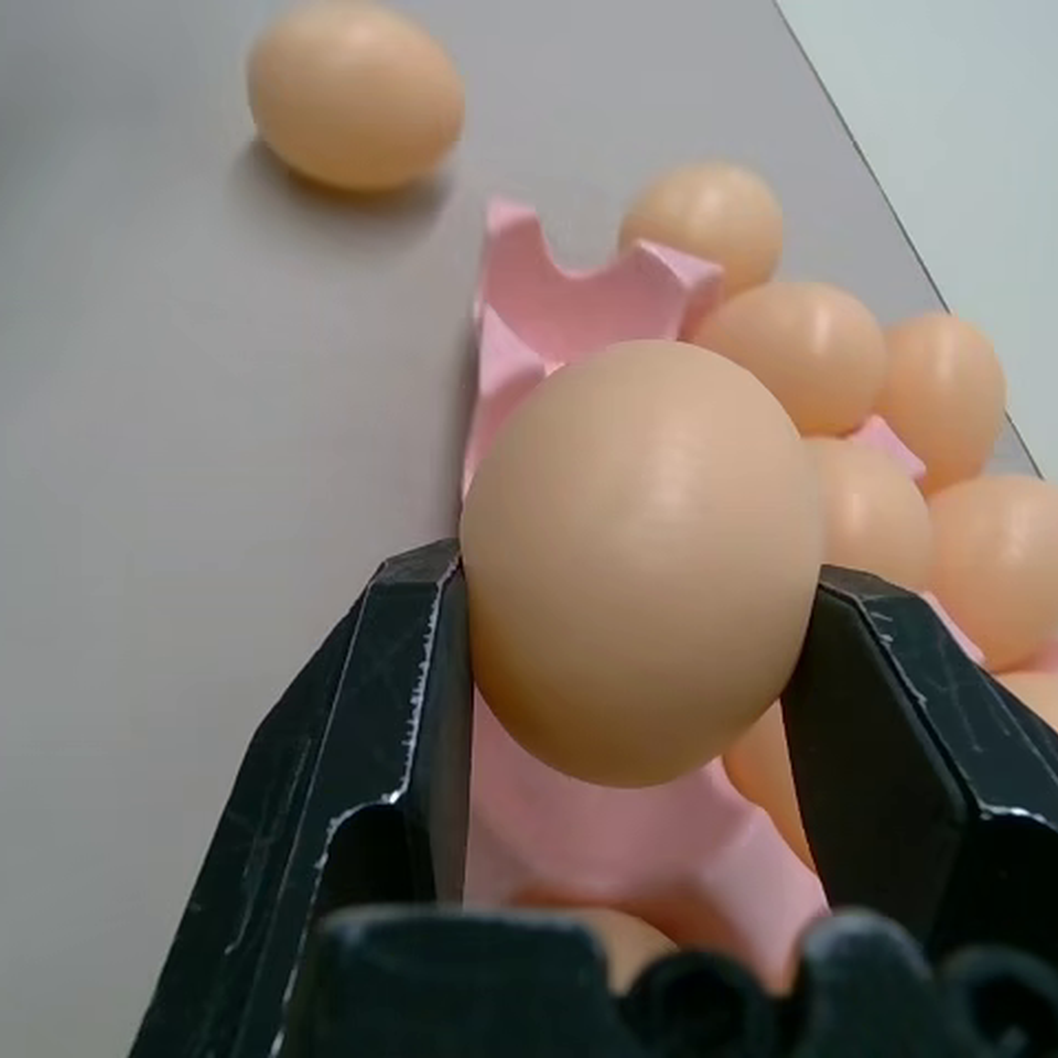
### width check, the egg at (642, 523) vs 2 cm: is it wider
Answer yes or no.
yes

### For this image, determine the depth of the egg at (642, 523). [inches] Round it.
3 in

